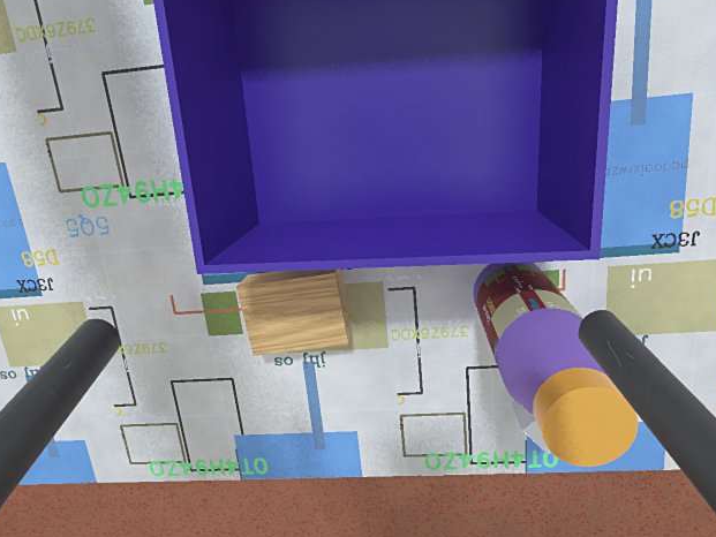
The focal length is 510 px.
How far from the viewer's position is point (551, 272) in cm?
28.8

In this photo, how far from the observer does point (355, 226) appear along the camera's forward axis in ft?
0.88

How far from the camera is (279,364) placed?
320 millimetres

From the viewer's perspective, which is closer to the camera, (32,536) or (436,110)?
(436,110)

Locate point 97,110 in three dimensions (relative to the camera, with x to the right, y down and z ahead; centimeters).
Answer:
(-14.5, -8.8, 28.4)

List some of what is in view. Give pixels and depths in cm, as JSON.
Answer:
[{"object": "bin", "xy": [389, 123], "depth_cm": 26.9}, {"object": "bottle", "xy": [551, 365], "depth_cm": 18.3}, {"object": "block", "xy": [294, 310], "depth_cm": 28.5}]

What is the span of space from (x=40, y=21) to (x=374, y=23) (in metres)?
0.18

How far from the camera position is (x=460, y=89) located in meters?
0.26

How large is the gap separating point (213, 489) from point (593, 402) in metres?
1.45

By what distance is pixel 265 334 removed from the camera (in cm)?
29.1

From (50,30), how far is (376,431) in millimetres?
297

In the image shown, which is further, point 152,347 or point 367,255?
point 152,347

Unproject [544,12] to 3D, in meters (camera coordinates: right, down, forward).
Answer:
(0.090, -0.123, 0.246)

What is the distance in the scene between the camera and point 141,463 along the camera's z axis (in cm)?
35.2

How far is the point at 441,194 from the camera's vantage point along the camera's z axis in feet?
0.91

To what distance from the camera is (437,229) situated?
0.809ft

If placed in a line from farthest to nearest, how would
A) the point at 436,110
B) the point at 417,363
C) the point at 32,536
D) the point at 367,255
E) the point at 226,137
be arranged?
the point at 32,536 → the point at 417,363 → the point at 436,110 → the point at 226,137 → the point at 367,255

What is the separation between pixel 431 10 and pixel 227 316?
0.20 meters
